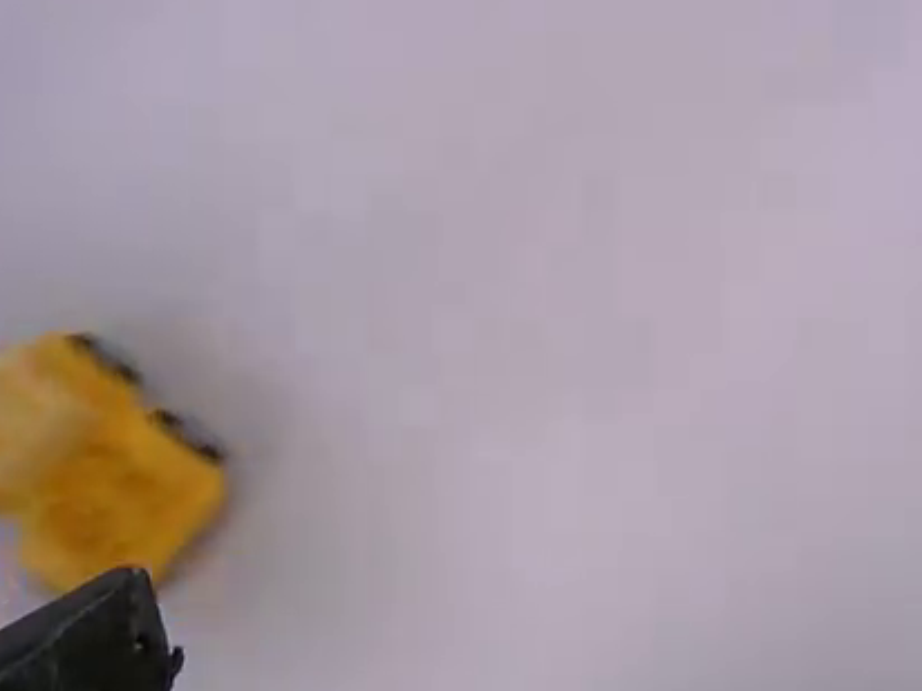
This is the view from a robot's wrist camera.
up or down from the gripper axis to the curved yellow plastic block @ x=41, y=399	down
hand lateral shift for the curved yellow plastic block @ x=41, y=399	left: 0.173 m
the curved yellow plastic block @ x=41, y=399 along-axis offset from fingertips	0.162 m
